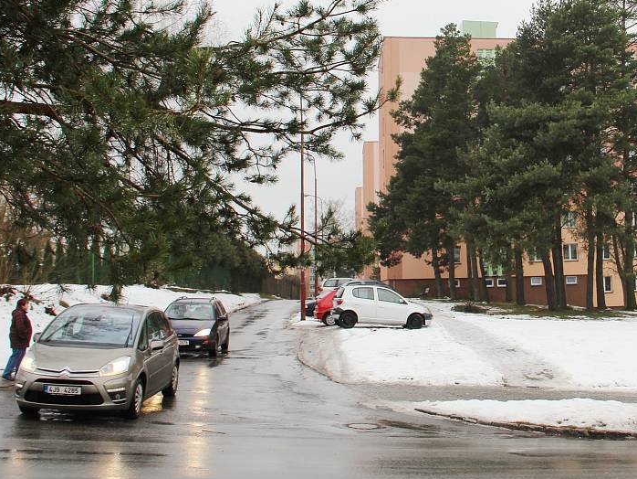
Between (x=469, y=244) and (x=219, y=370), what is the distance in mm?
27924

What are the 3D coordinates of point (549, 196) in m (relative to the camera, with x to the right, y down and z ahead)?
(9.48, -1.74, 31.06)

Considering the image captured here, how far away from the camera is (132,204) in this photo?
20.8 feet

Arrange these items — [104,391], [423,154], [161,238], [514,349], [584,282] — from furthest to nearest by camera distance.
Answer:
[584,282], [423,154], [514,349], [104,391], [161,238]

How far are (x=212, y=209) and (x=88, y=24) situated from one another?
2.29 metres

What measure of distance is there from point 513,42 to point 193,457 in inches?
1315

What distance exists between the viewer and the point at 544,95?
34258 millimetres

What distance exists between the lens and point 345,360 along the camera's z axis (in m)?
19.1

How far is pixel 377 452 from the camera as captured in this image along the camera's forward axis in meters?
9.27

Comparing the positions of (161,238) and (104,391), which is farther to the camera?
(104,391)

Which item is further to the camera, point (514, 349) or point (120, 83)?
point (514, 349)

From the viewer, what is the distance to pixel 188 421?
1110cm

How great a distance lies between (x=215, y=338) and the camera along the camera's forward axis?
20578mm

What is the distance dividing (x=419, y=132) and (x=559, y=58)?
17.0 m

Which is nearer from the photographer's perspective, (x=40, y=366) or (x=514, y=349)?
(x=40, y=366)

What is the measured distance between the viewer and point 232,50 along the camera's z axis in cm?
789

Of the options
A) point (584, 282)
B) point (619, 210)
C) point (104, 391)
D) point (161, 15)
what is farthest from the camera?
point (584, 282)

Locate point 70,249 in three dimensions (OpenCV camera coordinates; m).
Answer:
(-2.14, 0.08, 6.56)

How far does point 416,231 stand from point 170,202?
144ft

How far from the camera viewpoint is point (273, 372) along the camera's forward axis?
1784 centimetres

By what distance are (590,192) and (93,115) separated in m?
28.6

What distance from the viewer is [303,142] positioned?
8.71m

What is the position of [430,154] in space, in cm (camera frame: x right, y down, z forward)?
(694, -529, 4706)
